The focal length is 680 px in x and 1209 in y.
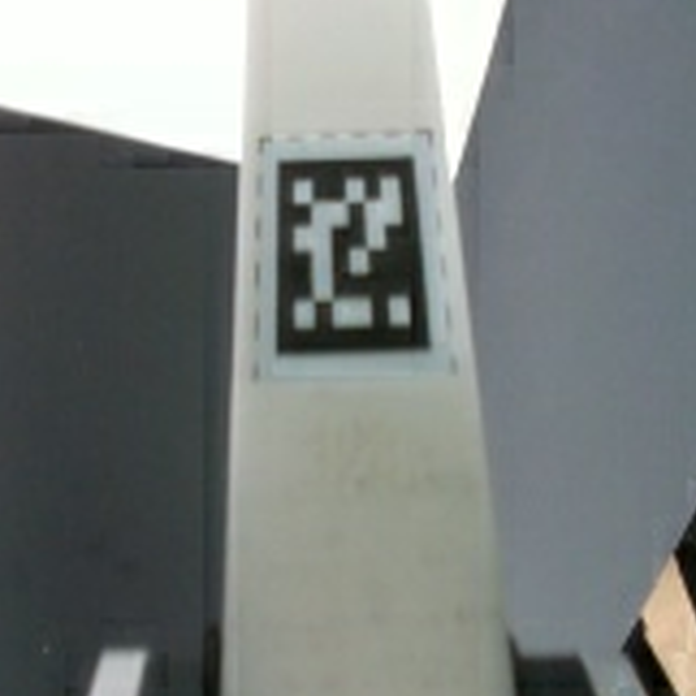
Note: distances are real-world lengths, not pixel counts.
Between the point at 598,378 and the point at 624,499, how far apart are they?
0.052 m

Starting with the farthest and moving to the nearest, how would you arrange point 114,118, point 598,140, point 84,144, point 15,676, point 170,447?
point 15,676 > point 170,447 > point 598,140 > point 84,144 > point 114,118

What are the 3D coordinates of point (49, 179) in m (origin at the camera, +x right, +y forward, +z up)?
(-0.091, 0.205, 0.029)

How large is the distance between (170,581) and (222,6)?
0.175m

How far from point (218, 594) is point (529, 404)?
141 mm

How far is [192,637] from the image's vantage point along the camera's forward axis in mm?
314

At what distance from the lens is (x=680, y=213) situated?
24.2 cm

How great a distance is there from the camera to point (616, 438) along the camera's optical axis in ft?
0.947

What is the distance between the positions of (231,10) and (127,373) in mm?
107

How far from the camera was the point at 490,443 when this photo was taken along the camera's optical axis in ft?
0.925

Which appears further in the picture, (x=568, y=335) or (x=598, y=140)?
(x=568, y=335)

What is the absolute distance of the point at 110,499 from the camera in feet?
0.881

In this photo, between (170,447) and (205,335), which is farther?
(170,447)

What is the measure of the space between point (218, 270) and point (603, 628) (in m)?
0.230

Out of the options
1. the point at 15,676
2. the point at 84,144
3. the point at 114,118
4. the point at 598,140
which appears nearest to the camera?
the point at 114,118

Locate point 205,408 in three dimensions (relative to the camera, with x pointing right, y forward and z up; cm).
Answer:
(-5.4, 25.4, -1.3)

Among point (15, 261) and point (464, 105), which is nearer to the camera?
point (464, 105)

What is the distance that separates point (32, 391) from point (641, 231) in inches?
8.55

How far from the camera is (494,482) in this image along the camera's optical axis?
292 mm

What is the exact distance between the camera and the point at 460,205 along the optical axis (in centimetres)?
22.9

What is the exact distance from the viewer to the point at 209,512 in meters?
0.279

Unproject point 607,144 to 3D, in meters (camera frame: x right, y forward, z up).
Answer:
(0.084, 0.226, 0.037)

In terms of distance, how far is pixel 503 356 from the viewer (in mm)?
262
